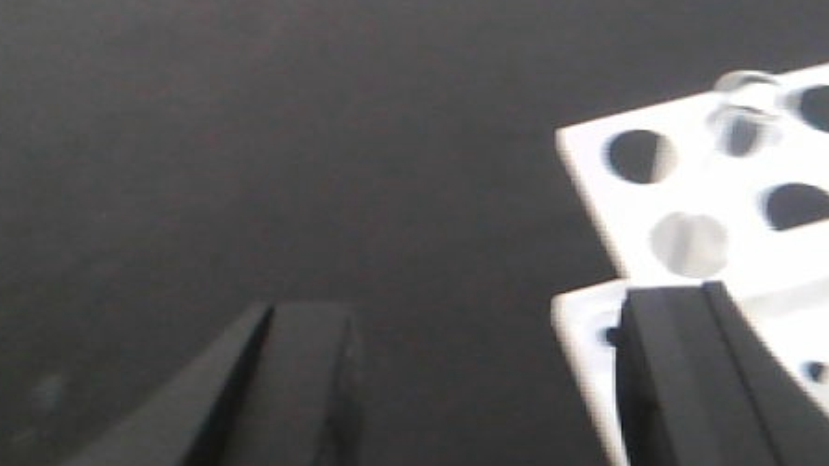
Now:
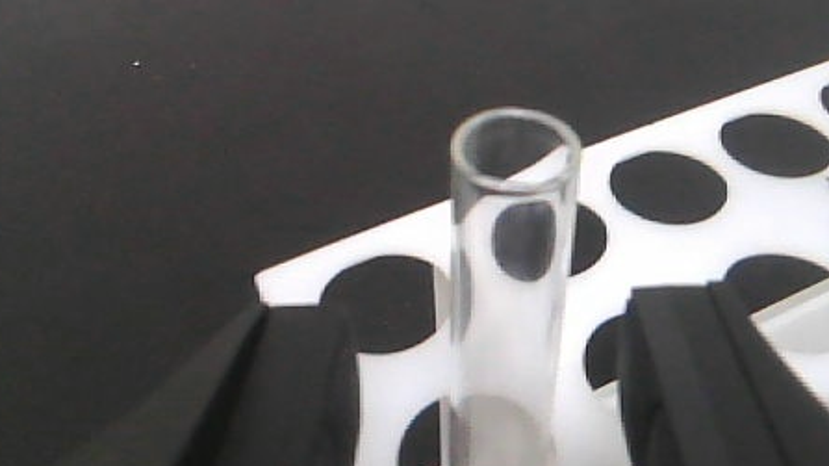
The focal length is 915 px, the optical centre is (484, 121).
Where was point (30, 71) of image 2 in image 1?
out of view
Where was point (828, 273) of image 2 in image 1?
out of view
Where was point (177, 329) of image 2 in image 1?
[462, 162]
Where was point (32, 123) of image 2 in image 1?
[353, 2]
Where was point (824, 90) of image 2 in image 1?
out of view
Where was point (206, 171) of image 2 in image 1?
[478, 54]
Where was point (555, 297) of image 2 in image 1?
[753, 157]
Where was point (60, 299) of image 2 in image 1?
[383, 131]
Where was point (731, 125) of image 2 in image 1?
out of view
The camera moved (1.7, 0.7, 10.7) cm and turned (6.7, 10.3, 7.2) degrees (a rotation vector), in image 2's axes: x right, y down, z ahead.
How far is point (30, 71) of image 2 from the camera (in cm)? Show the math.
In image 1: out of view, so can't triangulate
Depth by eye ≈ 38.7 cm
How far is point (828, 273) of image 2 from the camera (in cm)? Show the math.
In image 1: out of view, so can't triangulate
Depth by eye ≈ 17.0 cm
